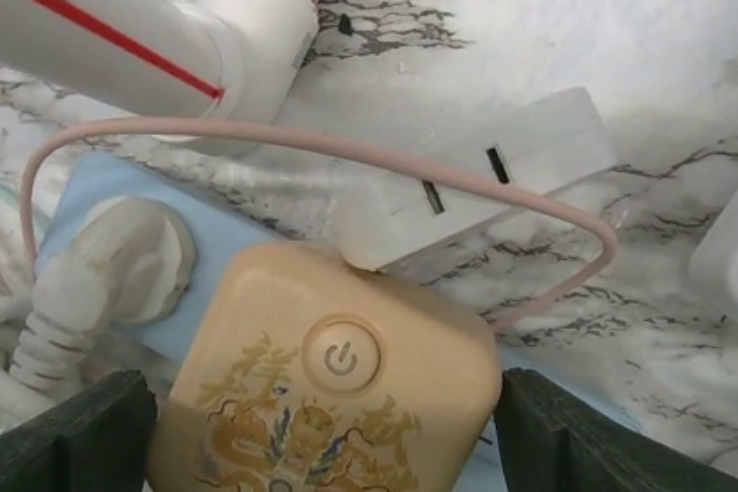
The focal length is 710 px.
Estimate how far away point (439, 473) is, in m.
0.126
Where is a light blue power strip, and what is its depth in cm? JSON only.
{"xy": [101, 176], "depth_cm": 19.8}
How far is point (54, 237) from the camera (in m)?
0.201
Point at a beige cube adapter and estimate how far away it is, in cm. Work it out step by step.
Position in the image: (329, 408)
Edges: (193, 349), (455, 480)
Apparent size = √((455 − 193)² + (480 − 349)²) = 293 px
Real size ≈ 5.4 cm
Distance = focal length × real size ÷ apparent size = 710 × 5.4 ÷ 293 = 13.1 cm
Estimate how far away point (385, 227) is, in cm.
12.9
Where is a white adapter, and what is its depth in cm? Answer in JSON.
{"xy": [548, 144], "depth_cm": 12.5}
